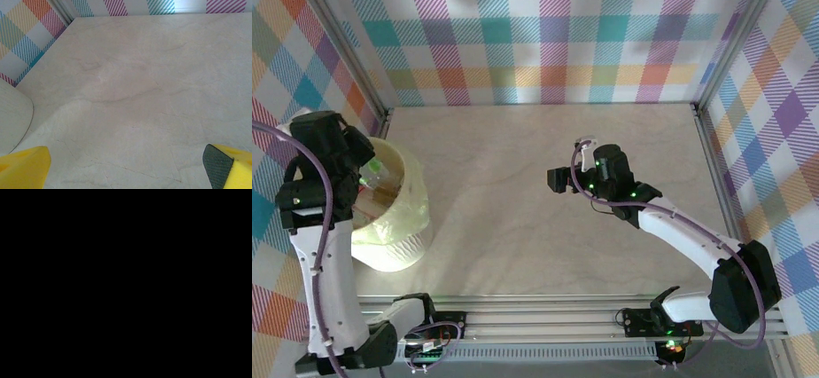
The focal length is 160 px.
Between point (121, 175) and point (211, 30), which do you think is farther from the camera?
point (211, 30)

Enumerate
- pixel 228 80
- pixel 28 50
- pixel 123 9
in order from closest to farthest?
pixel 228 80
pixel 123 9
pixel 28 50

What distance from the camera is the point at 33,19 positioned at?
0.633m

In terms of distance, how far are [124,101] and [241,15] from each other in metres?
0.358

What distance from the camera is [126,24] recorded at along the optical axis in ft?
1.750

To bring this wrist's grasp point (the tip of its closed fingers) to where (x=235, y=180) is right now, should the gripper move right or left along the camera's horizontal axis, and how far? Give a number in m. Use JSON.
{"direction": "right", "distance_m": 0.047}

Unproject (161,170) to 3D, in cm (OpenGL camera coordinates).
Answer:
(6.3, -12.9, -26.2)

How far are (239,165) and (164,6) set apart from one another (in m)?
0.515

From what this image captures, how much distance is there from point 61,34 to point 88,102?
1.402 ft

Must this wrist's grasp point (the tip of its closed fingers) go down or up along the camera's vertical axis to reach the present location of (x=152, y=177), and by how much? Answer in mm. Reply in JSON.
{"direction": "down", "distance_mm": 105}

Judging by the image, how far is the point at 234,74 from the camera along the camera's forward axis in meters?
0.305

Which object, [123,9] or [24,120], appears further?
[123,9]

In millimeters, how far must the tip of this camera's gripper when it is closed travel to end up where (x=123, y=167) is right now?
219

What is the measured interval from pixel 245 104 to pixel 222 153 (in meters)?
0.257

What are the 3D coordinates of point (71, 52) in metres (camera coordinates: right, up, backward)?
(-0.194, 0.154, -0.564)

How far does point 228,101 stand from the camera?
0.929 feet

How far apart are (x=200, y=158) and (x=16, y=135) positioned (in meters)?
0.438

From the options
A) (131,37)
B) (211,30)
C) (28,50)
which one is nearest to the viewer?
(211,30)

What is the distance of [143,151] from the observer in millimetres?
290

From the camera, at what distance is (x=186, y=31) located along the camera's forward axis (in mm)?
414

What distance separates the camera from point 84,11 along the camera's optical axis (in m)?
0.662

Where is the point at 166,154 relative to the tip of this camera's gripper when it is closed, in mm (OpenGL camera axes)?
(73, -70, -181)

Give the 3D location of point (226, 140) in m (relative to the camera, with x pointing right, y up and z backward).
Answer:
(0.169, -0.074, -0.252)

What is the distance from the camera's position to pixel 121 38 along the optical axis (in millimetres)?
499

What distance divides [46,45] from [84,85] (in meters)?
0.408

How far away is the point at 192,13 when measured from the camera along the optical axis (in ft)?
1.481
